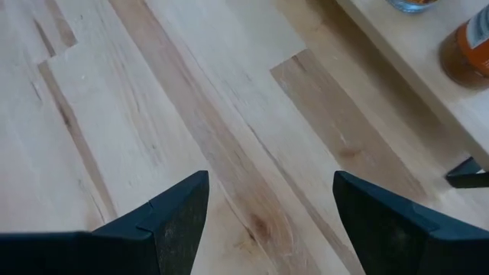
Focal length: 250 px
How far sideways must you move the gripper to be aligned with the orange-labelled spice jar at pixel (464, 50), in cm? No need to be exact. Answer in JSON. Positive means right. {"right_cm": 12}
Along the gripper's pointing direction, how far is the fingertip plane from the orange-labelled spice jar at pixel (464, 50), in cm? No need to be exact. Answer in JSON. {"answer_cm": 6}
